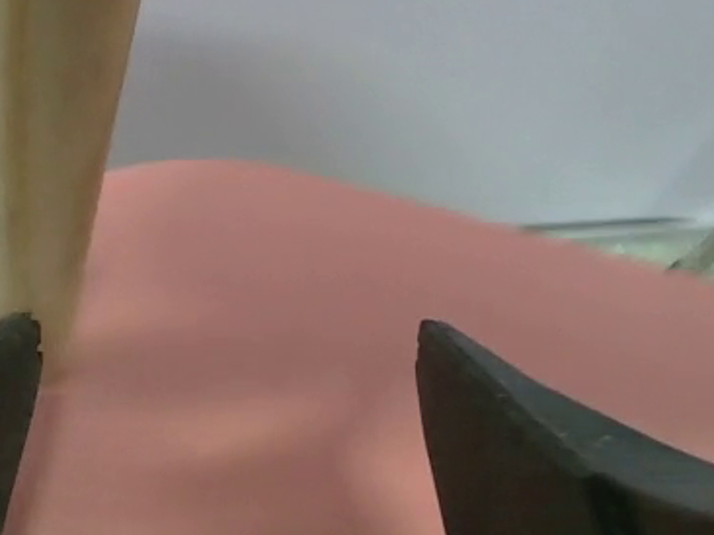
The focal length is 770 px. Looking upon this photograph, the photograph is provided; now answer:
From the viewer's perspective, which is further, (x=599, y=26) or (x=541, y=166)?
(x=541, y=166)

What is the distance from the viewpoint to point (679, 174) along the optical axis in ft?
2.174

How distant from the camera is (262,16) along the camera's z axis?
0.354 m

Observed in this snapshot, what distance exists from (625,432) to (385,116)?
14.53 inches

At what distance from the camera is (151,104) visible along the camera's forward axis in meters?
0.367

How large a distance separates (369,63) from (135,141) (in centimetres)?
13.1

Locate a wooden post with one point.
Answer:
[36,24]

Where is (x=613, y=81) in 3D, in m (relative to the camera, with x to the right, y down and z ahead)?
(0.165, -0.122, 0.518)

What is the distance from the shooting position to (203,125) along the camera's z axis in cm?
39.5

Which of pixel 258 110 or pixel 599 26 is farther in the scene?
pixel 599 26

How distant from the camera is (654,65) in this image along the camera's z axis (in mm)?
523

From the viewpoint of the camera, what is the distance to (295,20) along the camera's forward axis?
365mm

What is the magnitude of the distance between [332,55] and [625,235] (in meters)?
0.379

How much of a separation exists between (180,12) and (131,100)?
53 millimetres

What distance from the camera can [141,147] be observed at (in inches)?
15.28

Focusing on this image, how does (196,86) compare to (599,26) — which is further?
(599,26)

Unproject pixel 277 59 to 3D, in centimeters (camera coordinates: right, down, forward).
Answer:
(-4.0, -10.5, 38.0)

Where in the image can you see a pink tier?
(260, 473)

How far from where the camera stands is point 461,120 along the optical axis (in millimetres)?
485
